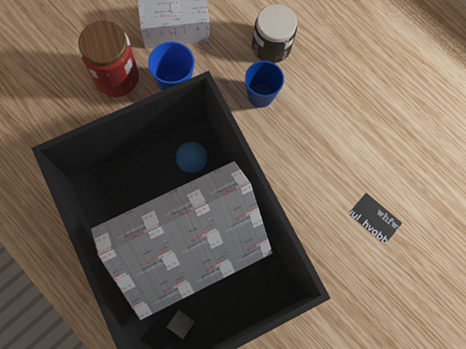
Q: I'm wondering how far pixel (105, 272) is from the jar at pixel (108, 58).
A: Roughly 35.6 centimetres in a straight line.
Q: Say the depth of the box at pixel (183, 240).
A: I'd say 70.6 centimetres.
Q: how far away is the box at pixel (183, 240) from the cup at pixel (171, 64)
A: Somewhere around 41.3 centimetres.
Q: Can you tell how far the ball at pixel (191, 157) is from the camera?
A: I'd say 91.2 centimetres.
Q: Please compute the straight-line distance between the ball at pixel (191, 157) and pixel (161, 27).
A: Around 25.6 centimetres.
